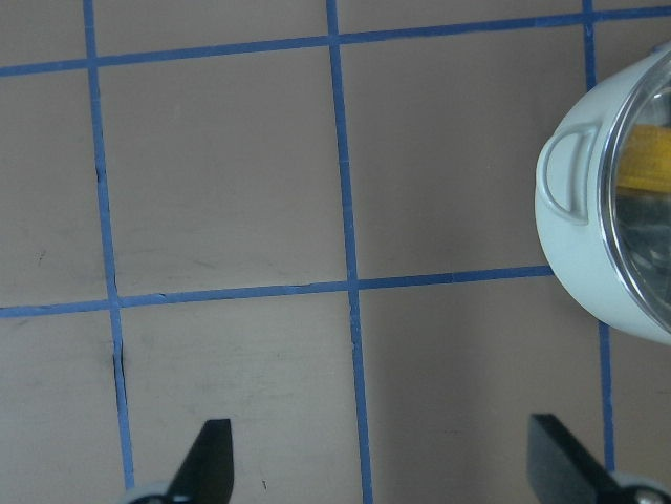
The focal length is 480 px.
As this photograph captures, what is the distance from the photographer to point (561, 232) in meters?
0.381

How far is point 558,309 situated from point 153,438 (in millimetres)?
420

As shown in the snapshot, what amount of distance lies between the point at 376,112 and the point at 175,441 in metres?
0.382

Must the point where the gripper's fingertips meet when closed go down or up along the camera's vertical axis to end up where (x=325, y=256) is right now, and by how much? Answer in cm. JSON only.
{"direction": "up", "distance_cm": 5.3}

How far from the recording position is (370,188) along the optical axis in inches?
18.55

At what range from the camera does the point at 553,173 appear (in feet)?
1.221

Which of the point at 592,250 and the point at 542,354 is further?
the point at 542,354

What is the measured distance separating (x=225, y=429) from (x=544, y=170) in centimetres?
29.5

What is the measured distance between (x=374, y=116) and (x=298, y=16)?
0.121 metres

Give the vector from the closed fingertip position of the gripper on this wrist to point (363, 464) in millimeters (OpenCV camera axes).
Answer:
(11, 153, 320)

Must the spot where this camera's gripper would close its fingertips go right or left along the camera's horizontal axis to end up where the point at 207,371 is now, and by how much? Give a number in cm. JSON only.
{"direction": "left", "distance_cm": 14.4}

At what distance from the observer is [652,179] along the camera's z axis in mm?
375

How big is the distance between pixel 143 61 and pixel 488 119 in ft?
1.115

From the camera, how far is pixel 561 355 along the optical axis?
1.544ft

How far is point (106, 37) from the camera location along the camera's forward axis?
474mm

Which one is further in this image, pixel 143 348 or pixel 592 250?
pixel 143 348

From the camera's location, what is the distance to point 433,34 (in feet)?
1.522

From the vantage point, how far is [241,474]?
48.6 cm

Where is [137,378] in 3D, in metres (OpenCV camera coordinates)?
(-0.202, 0.127, 0.485)

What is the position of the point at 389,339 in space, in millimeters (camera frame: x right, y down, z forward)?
(49, 87, 476)

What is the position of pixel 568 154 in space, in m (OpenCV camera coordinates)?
(0.170, -0.071, 0.360)

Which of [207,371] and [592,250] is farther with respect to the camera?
[207,371]

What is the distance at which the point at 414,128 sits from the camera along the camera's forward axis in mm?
468

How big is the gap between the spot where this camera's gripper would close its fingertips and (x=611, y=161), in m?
0.274

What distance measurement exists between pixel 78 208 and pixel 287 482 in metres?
0.343
